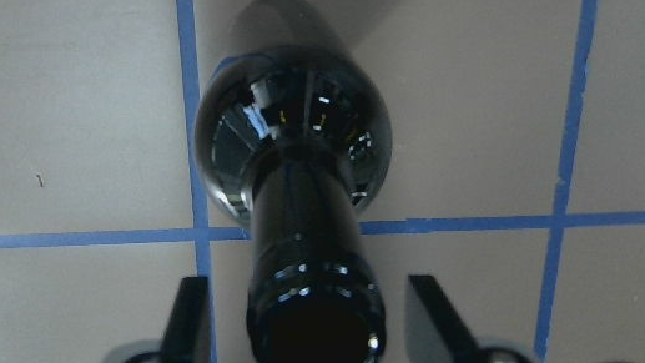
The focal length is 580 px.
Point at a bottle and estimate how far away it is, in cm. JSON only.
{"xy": [292, 130], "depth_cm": 18.5}
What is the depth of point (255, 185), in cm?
17.4
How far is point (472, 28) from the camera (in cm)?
34.7
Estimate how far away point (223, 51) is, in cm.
34.8
